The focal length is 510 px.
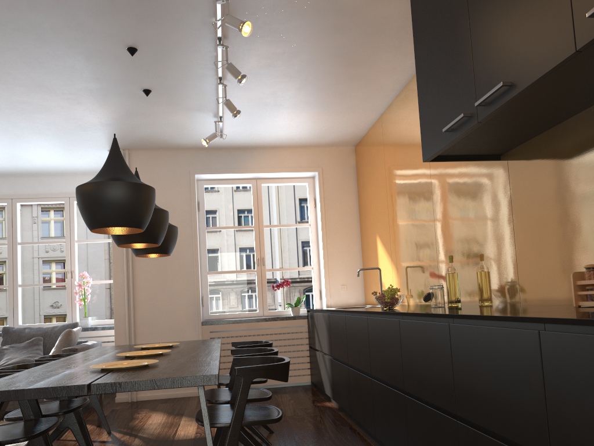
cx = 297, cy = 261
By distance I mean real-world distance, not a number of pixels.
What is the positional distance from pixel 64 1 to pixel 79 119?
197 centimetres

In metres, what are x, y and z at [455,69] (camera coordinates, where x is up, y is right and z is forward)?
(0.94, 0.77, 2.50)

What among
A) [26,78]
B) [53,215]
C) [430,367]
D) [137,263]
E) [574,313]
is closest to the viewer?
[574,313]

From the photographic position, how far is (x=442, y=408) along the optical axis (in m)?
2.32

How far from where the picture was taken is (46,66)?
148 inches

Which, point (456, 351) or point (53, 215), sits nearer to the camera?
point (456, 351)

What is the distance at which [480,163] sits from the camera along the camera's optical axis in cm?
324

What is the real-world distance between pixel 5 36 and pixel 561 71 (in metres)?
3.29

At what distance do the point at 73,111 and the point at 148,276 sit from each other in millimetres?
1902

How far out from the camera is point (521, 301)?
2.86 meters

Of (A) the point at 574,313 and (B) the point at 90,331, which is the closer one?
(A) the point at 574,313

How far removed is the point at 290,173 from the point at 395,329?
356 cm

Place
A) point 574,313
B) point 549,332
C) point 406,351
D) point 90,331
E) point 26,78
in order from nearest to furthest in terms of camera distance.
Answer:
point 549,332 < point 574,313 < point 406,351 < point 26,78 < point 90,331

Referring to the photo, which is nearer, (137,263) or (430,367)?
(430,367)

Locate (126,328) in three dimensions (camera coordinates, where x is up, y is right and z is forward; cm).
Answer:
(-73, -188, 563)

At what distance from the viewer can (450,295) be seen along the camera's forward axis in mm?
3417

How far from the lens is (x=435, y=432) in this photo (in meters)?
2.37

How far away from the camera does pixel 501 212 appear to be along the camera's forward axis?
9.92 ft

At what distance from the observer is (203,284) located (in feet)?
19.7

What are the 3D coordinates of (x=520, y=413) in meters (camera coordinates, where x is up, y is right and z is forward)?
(-0.49, 0.73, 1.67)

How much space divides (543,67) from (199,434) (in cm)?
337

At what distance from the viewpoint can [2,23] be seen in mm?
3170

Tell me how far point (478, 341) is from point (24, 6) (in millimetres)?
3098
